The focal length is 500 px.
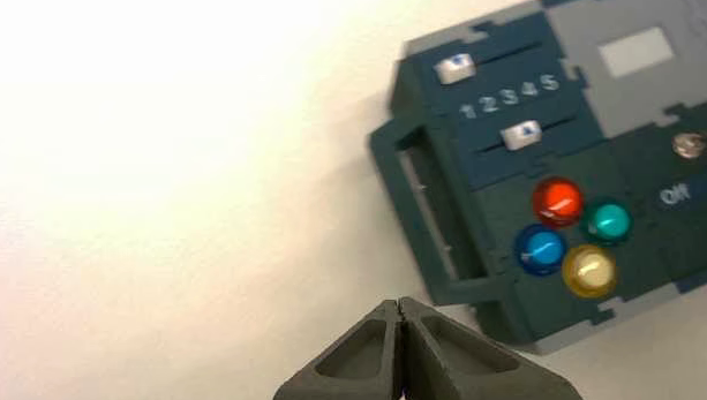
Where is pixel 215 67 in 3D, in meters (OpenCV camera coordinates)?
(-0.115, -0.110, 0.425)

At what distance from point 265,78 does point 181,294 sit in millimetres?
188

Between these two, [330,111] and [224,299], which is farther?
[330,111]

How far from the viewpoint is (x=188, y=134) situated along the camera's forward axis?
1.350ft

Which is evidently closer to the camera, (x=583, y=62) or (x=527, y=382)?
(x=527, y=382)

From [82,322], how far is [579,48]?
1.346 ft

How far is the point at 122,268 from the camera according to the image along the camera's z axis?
0.38 metres

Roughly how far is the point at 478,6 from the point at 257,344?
0.34 m

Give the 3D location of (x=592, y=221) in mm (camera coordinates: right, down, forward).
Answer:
(151, 14, 312)

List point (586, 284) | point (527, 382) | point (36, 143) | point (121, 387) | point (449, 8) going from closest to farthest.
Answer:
point (527, 382)
point (586, 284)
point (121, 387)
point (36, 143)
point (449, 8)

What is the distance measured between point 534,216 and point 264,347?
0.22 meters

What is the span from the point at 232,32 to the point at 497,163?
0.25m

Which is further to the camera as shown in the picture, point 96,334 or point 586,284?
point 96,334

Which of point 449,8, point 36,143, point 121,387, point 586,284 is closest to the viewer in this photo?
point 586,284

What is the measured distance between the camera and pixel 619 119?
0.34 meters

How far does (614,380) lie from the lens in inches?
14.78

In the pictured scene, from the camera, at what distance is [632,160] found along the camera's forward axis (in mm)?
328

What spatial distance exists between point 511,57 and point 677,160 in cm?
13.1

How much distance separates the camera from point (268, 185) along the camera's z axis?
40.4 centimetres

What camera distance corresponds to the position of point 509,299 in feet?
1.00

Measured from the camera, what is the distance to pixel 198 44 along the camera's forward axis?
0.43m

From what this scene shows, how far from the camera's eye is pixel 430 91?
1.094 ft

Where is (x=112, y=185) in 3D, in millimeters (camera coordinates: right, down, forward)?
(-190, -11, 399)
